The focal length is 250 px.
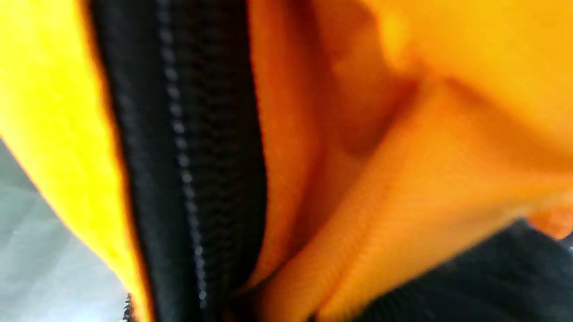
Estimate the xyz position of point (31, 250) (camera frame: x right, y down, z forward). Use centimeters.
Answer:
(-44.1, 15.4, 42.3)

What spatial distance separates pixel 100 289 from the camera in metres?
0.494

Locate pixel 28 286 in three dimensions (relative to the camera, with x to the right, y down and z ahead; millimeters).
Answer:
(-449, 219, 424)

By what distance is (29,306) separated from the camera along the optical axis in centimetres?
42.8

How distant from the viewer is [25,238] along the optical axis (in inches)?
16.47

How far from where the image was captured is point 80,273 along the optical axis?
47.0 centimetres

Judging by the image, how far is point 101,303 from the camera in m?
0.499

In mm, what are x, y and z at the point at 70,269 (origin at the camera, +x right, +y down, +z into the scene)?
(-401, 201, 459)

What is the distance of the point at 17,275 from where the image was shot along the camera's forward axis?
41.4 cm

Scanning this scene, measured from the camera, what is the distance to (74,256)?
1.512ft

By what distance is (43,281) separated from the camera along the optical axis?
43.6 centimetres

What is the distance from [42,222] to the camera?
0.430 meters
